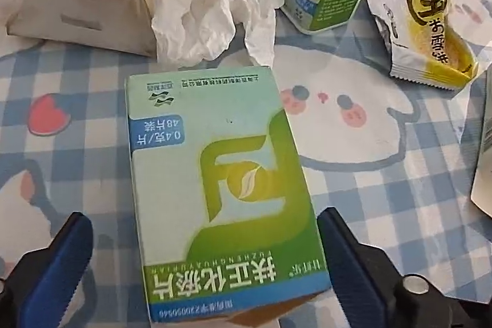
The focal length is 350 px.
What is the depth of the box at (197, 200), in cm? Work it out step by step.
Real size: about 4.7 cm
Endpoints: (136, 208), (306, 187)
Size in pixels = sqrt((306 - 136)^2 + (208 - 187)^2) = 171 px
Distance = focal length * real size / size in pixels = 350 * 4.7 / 171 = 9.6 cm
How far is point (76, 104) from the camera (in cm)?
16.0
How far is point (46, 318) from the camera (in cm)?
7.2
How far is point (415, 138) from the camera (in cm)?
16.0
